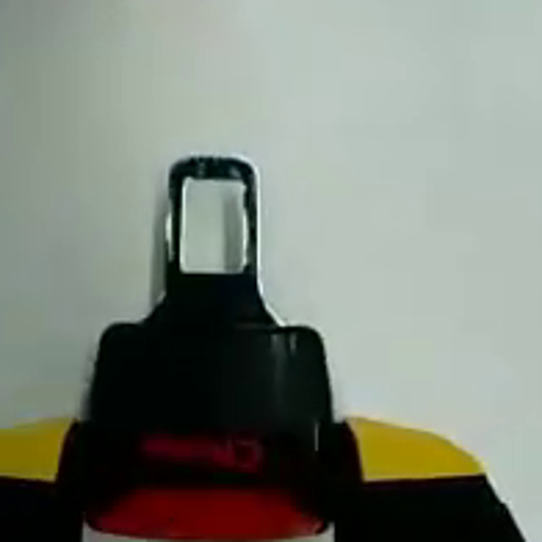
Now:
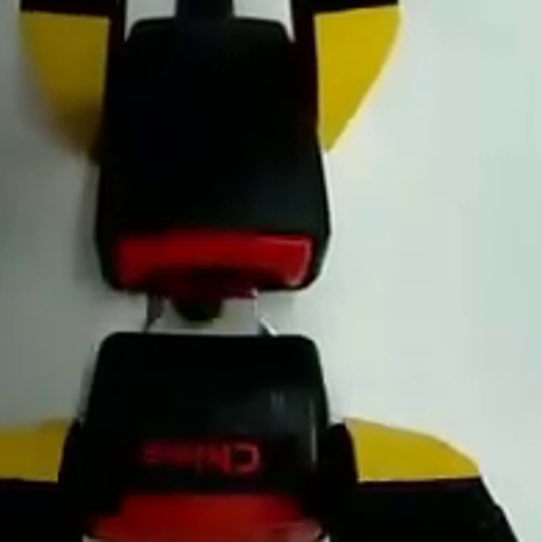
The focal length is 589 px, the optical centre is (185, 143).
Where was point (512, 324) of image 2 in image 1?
[408, 12]
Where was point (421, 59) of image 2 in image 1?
out of view
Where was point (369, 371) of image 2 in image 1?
[283, 29]
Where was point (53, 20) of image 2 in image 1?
out of view
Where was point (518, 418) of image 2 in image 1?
[420, 78]
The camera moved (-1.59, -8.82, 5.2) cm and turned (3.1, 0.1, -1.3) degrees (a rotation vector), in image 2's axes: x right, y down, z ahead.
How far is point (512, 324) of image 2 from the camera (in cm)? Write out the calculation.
Same point in image 1: (408, 12)
Lens distortion: too large to triangulate
Estimated depth ≈ 14.9 cm
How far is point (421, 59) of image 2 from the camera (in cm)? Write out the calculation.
Same point in image 1: out of view, so can't triangulate
Estimated depth ≈ 19.8 cm
